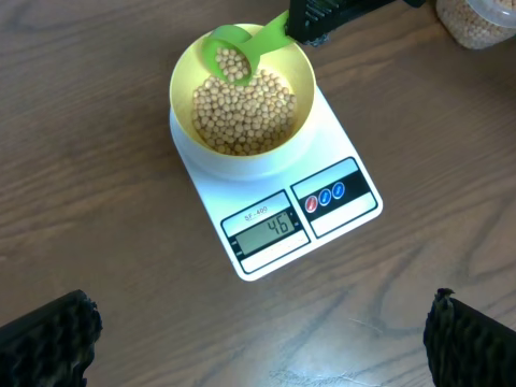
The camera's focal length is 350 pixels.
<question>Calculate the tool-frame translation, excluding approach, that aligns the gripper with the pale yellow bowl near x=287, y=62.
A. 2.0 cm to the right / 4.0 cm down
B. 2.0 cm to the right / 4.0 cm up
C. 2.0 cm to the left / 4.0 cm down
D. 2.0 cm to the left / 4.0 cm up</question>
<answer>B</answer>
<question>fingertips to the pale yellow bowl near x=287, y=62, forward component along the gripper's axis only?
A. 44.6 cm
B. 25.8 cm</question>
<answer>B</answer>
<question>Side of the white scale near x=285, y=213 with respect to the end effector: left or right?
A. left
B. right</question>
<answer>B</answer>
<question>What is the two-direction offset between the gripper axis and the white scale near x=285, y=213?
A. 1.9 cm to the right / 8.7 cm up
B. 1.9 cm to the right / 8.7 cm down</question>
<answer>B</answer>
